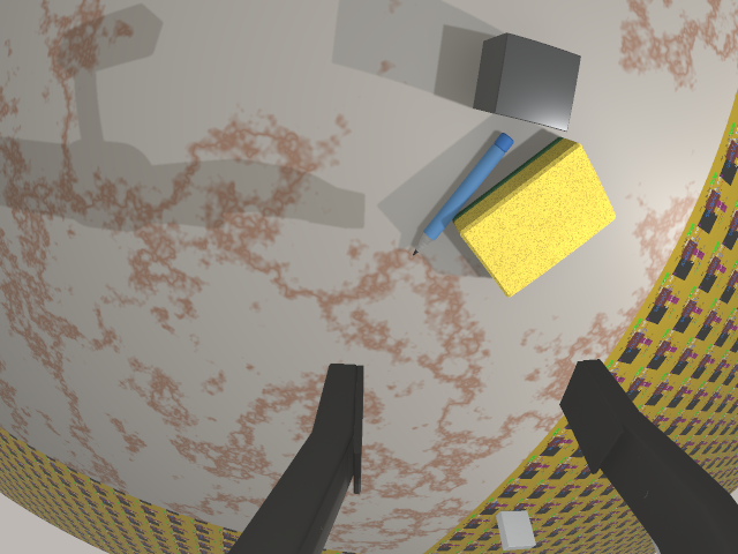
[request] Could you estimate how far the block at 527,81 is from the camera? Roughly is fine. Say it as you would aloud.
[reply] One hundred sixty millimetres
[request] How far would I have to move to get from the point at 506,290 to the sponge at 536,215 in a straight line? Roughly is fine. Say it as you would aloud.
[reply] Fifty-four millimetres
[request] which is nearer, the point at 537,468 or the pen at 465,191
[reply] The pen at 465,191
